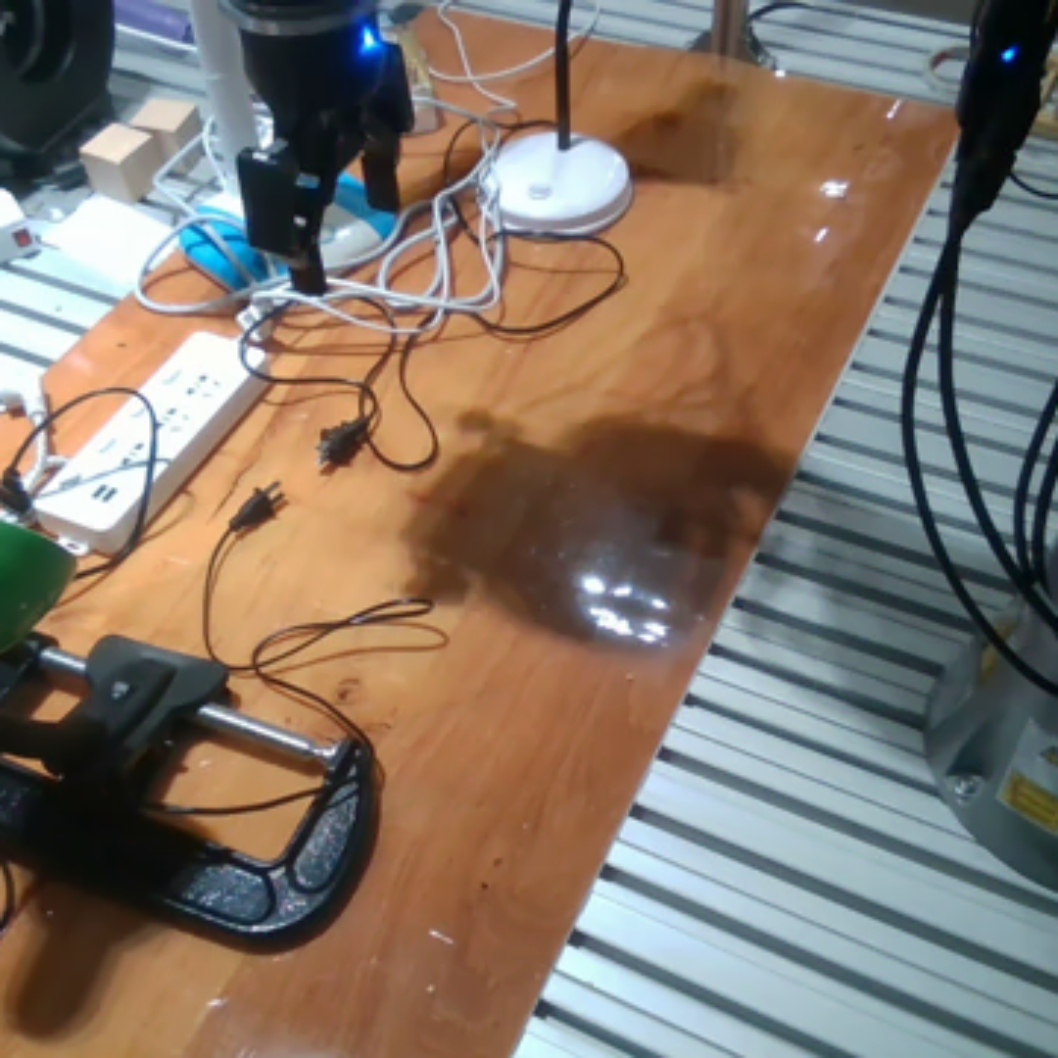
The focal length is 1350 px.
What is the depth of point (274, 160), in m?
0.727
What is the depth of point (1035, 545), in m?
0.718
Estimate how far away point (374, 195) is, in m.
0.856
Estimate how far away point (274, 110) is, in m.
0.738
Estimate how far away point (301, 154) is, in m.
0.749
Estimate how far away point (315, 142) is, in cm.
75.5
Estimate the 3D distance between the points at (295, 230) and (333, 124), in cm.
6.4
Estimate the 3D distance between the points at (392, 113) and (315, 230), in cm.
10.5
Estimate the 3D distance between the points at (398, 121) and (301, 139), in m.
0.107
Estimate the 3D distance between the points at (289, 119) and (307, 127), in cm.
1.1
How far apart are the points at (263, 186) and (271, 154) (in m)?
0.018
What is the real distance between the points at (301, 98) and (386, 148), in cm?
10.7
